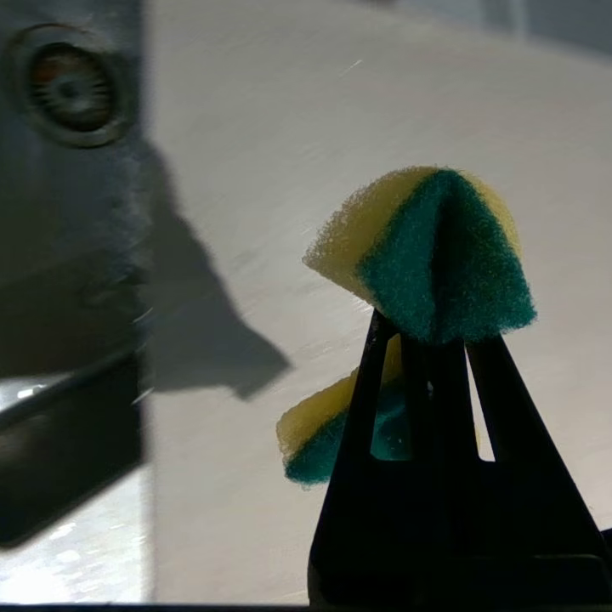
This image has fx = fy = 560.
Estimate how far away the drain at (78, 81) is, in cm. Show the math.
True size ~ 10.5 cm
Opposite edges: (18, 104), (119, 67)
Size in pixels = sqrt((119 - 18)**2 + (104 - 67)**2) = 108 px
Distance = focal length * true size / size in pixels = 560 * 10.5 / 108 = 54.4 cm
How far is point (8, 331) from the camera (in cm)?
50.5
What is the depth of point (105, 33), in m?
0.557
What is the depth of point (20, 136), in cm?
50.9
